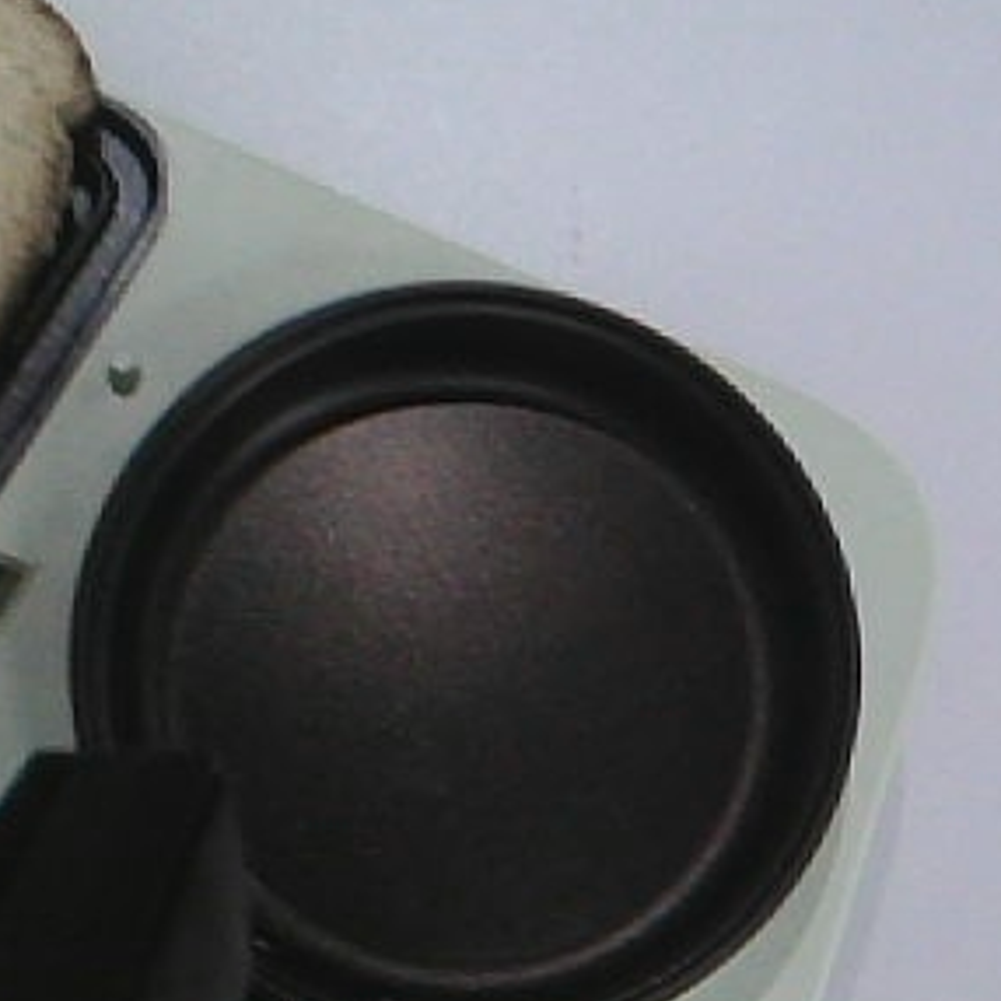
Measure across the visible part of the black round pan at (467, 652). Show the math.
Physical size ≈ 16.2 cm
Opposite edges: (246, 343), (710, 971)
Apparent size = √((710 − 246)² + (971 − 343)²) = 781 px
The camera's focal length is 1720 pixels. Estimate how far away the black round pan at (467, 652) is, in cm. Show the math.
Depth = focal length × physical size / apparent size = 1720 × 16.2 / 781 = 35.7 cm
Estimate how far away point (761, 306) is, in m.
0.49
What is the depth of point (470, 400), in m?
0.40
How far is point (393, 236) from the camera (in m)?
0.41
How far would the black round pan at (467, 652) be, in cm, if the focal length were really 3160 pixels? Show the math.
Depth = focal length × physical size / apparent size = 3160 × 16.2 / 781 = 65.5 cm
